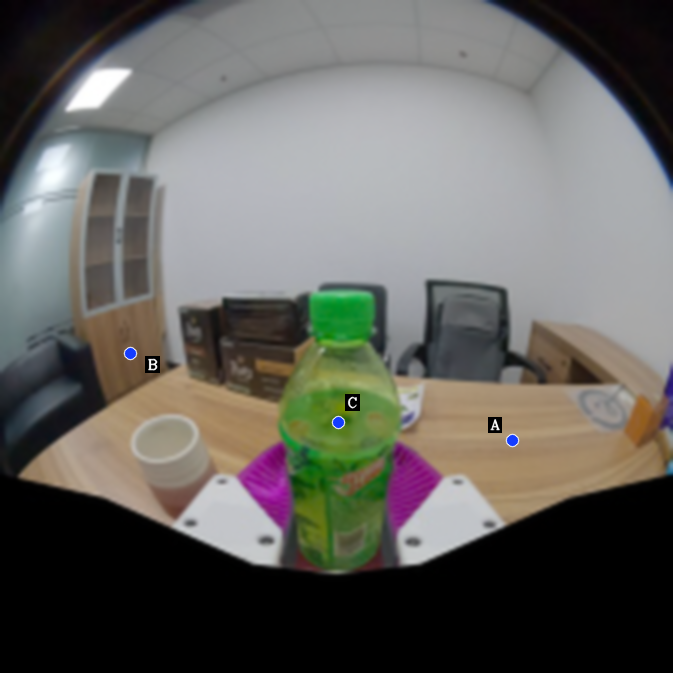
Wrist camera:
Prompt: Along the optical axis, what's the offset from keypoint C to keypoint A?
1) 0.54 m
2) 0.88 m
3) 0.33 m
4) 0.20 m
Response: 4

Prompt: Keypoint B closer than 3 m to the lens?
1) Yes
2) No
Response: 1

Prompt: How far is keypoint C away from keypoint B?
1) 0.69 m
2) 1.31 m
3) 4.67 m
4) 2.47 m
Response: 4

